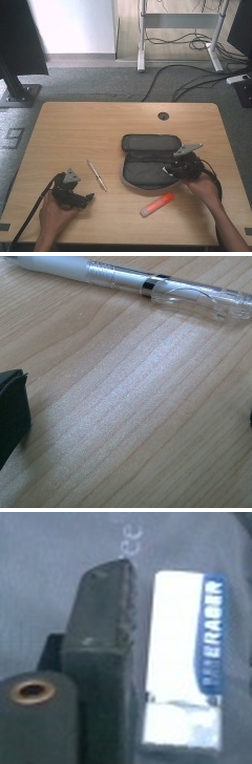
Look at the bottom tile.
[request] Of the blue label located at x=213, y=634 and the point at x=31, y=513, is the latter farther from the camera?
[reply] Yes.
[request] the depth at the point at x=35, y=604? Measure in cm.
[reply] 14.3cm.
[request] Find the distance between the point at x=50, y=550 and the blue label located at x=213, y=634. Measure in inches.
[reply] 2.0in.
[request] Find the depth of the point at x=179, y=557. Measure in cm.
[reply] 14.8cm.
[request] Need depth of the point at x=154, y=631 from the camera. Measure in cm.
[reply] 13.2cm.
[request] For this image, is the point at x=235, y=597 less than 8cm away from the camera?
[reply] No.
